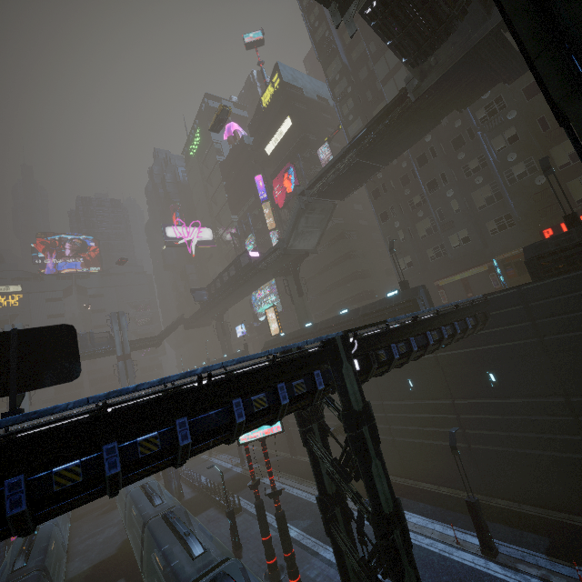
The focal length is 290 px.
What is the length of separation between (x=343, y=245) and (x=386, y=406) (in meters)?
22.6

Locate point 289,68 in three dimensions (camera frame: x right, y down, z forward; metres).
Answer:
(-0.23, -37.20, 48.69)

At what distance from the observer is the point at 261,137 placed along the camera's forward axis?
5291 cm

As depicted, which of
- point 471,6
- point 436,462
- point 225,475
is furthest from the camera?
point 225,475

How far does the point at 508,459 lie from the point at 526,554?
4627 mm

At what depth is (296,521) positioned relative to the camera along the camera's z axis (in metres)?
21.4

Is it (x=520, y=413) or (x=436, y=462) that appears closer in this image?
(x=520, y=413)

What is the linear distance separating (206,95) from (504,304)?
90189 mm

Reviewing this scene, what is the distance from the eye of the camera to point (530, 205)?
23016 millimetres

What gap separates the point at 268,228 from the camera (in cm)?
5794

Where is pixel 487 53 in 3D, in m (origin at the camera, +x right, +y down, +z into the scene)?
(11.67, -14.10, 17.25)

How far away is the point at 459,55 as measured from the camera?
56.9ft

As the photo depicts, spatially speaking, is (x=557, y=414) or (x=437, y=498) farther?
(x=437, y=498)

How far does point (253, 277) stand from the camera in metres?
41.3

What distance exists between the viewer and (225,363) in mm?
6594

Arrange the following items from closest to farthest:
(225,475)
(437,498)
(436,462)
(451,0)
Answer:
(451,0) < (437,498) < (436,462) < (225,475)

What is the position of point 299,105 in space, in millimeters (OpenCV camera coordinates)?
(1417, -30495, 47719)

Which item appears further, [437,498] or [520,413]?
[437,498]

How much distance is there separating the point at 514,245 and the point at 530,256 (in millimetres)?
11390

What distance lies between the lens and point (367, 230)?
44031 millimetres

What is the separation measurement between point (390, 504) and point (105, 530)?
37598 mm

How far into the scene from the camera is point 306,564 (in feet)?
55.6

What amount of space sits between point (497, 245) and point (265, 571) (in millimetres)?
30210
